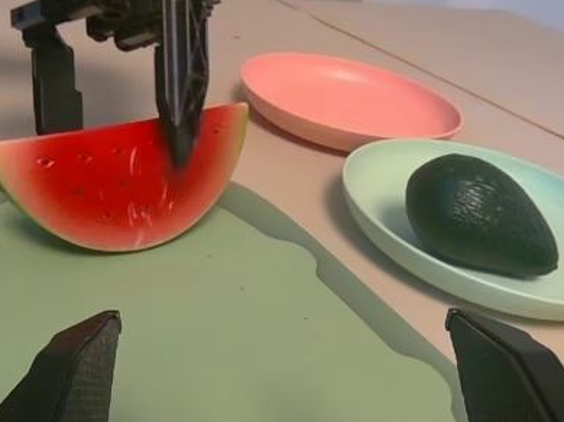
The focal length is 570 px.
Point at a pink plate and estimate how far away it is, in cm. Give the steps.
Pixel: (340, 104)
Edges: (244, 84), (459, 127)
Size in pixels = √((459 - 244)² + (127 - 84)²) = 219 px
Actual size ≈ 18.3 cm
Depth = focal length · actual size / size in pixels = 570 · 18.3 / 219 = 47.6 cm
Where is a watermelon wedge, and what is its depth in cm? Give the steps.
Pixel: (103, 188)
Edges: (114, 126), (134, 249)
Size in pixels = √((134 - 114)² + (249 - 126)²) = 125 px
Actual size ≈ 6.1 cm
Depth = focal length · actual size / size in pixels = 570 · 6.1 / 125 = 27.8 cm
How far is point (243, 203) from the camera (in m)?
0.356
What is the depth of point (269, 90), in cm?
49.8
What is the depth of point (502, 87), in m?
0.686
